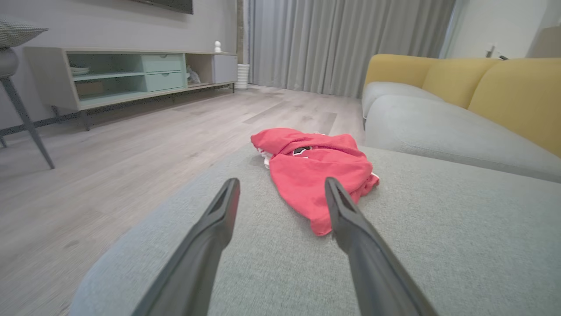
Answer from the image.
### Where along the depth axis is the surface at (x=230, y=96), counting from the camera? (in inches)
Its depth is about 108.8in.

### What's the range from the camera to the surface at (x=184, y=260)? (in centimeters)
Close to 6.2cm.

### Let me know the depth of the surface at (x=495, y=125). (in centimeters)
Maybe 89.4cm.

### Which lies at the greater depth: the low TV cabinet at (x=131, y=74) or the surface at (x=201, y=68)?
The surface at (x=201, y=68) sits farther back.

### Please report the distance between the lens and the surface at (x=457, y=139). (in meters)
I'd say 0.649m.

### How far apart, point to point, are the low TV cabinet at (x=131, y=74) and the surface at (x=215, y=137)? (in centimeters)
~89.7cm

